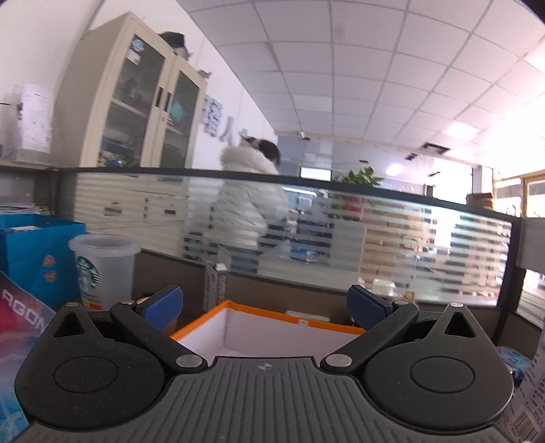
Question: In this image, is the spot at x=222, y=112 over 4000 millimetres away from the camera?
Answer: No

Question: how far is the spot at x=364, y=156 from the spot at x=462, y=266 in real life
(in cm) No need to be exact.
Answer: Approximately 491 centimetres

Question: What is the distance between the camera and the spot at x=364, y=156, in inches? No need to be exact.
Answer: Approximately 189 inches

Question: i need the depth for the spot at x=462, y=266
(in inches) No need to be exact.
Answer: Approximately 17 inches

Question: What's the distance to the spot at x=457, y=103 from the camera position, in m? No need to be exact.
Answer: Approximately 2.17 metres

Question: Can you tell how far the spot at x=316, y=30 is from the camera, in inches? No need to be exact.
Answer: Approximately 68 inches

